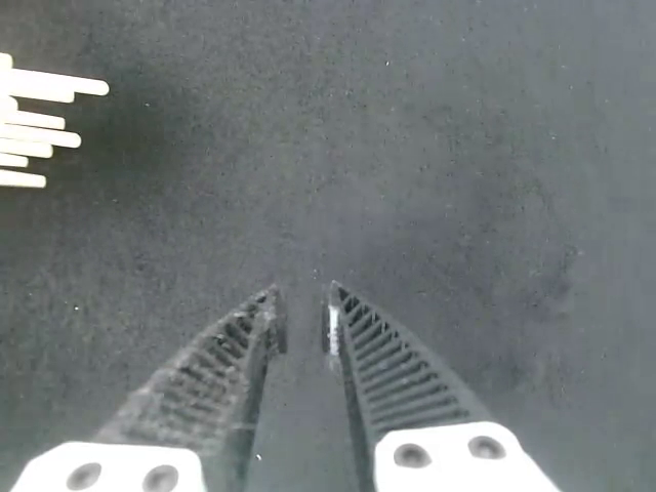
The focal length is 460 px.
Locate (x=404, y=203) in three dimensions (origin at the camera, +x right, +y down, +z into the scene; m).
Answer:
(0.039, -0.017, 0.222)

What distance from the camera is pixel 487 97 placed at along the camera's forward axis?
0.241 m

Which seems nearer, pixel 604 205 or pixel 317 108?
pixel 317 108

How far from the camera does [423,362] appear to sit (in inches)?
3.87

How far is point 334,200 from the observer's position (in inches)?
8.39

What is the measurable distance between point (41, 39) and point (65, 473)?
182mm

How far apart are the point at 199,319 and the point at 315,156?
88mm

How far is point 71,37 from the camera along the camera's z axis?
0.192 m

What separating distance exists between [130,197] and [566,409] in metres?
0.227

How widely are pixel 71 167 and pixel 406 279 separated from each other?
0.150 meters

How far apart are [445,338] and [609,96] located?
16.9 centimetres

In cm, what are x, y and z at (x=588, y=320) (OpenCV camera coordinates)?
(13.7, 4.1, 24.0)

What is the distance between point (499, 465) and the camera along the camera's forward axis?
73mm

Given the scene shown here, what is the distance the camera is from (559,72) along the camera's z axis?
10.02 inches

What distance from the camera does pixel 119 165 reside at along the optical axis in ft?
0.626

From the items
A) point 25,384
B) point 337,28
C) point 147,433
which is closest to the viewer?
point 147,433

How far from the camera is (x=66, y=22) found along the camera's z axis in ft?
0.630

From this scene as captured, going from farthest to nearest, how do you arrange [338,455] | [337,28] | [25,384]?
[337,28] → [338,455] → [25,384]

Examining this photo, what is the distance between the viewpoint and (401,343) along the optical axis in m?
0.104

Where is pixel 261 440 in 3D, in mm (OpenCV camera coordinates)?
(-25, 83, 193)

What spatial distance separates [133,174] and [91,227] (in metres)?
0.027

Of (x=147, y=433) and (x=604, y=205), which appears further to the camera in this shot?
(x=604, y=205)
